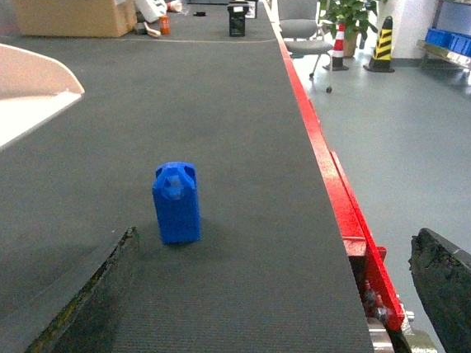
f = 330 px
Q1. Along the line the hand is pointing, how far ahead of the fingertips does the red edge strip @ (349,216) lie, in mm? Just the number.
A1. 280

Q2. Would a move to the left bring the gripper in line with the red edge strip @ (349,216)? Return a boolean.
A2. false

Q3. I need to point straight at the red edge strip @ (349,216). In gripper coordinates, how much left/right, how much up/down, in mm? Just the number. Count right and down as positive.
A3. 133, 222

